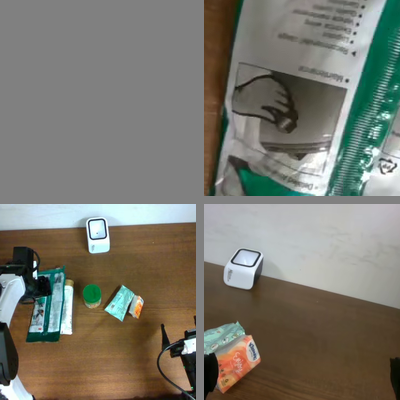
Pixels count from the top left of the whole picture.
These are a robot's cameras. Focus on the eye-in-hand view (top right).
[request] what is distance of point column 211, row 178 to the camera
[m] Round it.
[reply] roughly 0.16 m
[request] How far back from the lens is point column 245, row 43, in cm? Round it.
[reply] roughly 14 cm
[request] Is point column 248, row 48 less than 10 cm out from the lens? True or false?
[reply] false
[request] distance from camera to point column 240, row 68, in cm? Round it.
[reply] roughly 14 cm
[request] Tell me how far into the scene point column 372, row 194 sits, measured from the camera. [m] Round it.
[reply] roughly 0.15 m
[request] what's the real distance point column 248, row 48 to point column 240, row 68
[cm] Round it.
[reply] roughly 1 cm
